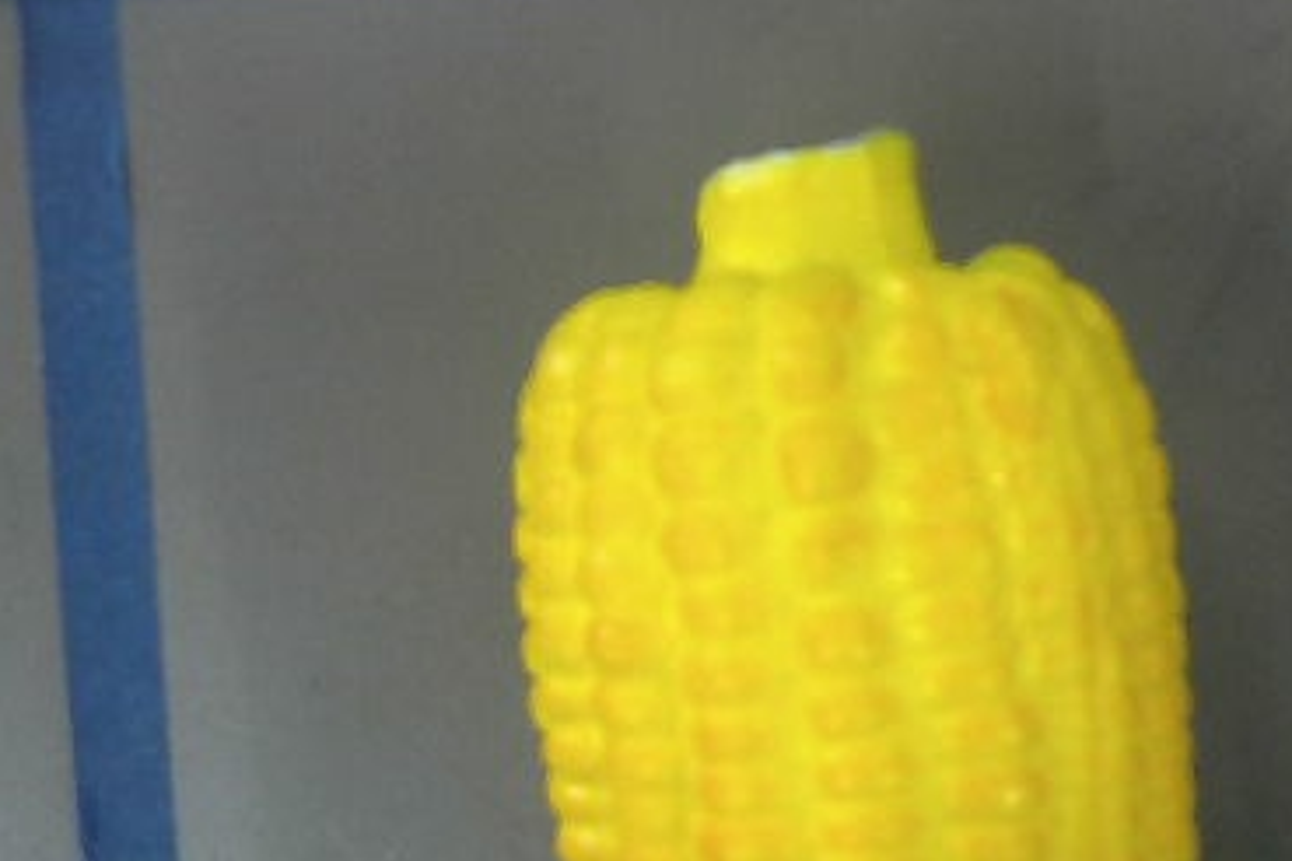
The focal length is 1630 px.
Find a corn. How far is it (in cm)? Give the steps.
Position in the image: (856, 642)
Endpoints: (557, 846), (1188, 790)
Size in pixels = √((1188 − 557)² + (846 − 790)²) = 633 px
Actual size ≈ 4.6 cm
Depth = focal length × actual size / size in pixels = 1630 × 4.6 / 633 = 11.8 cm
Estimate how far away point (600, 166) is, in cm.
15.8
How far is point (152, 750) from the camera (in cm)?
16.5
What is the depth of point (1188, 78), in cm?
15.5
